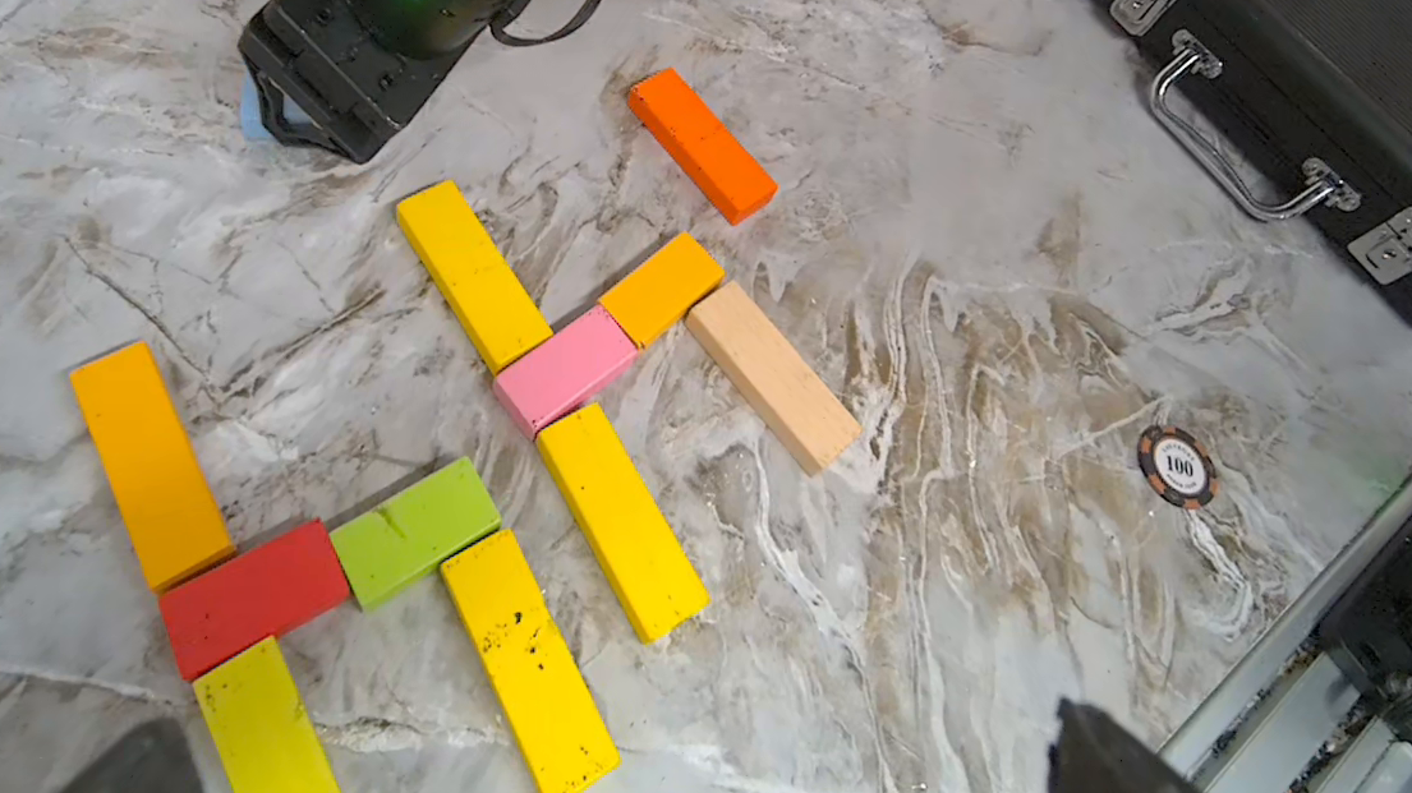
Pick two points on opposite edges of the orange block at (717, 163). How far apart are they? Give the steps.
Physical size ≈ 9.0 cm
Edges: (645, 81), (759, 210)
Apparent size = √((759 - 645)² + (210 - 81)²) = 172 px
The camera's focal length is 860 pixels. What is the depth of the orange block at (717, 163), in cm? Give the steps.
Depth = focal length · physical size / apparent size = 860 · 9.0 / 172 = 45.0 cm
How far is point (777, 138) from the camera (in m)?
0.477
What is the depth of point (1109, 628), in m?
0.381
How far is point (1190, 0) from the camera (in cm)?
53.1
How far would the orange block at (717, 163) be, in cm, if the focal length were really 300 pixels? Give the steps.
Depth = focal length · physical size / apparent size = 300 · 9.0 / 172 = 15.7 cm
